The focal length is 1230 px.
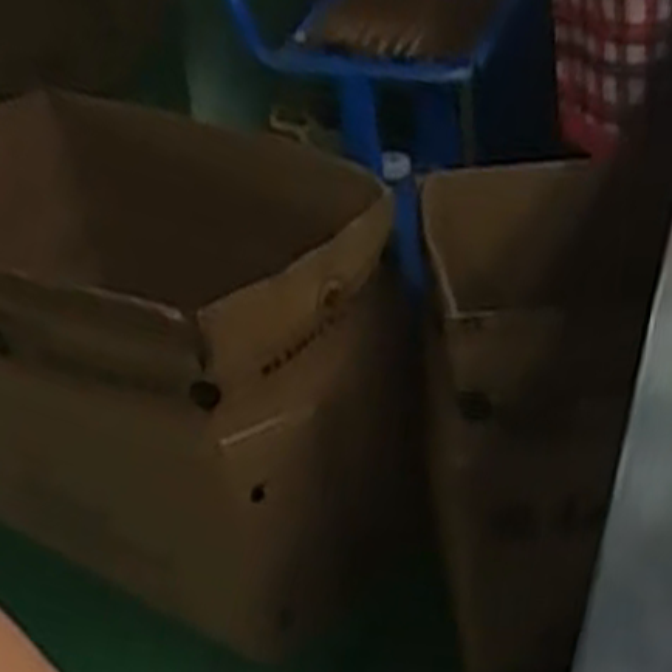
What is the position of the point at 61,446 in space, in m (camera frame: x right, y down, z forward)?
(-0.312, 0.128, 1.447)

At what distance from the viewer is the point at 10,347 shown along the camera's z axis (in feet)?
4.614

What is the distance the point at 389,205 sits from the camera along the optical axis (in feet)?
4.269

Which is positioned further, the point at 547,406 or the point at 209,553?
the point at 209,553

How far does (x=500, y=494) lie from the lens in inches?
50.16

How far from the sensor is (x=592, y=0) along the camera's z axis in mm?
1544

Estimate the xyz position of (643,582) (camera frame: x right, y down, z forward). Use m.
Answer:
(0.145, 0.117, 0.565)

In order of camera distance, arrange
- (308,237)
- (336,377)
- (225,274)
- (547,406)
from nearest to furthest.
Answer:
1. (547,406)
2. (336,377)
3. (308,237)
4. (225,274)

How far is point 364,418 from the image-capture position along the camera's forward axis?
132.8 cm

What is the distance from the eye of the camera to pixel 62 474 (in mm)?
1468

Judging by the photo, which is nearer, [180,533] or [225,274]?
[180,533]

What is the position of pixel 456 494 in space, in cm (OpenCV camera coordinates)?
(12.7, 16.9, 130.3)

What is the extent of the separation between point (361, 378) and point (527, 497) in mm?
218

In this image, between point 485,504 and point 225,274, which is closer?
point 485,504

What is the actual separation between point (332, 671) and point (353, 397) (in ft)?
1.104

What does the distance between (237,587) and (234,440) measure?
214 millimetres

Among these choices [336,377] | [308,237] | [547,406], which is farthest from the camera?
[308,237]

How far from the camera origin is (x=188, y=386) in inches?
49.87

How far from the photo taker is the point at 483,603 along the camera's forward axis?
132.9 cm

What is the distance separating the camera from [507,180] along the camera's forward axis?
144.8 cm

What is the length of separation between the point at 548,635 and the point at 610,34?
702 mm

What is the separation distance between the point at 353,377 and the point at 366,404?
0.111ft

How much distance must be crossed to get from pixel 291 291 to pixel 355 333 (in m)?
0.089
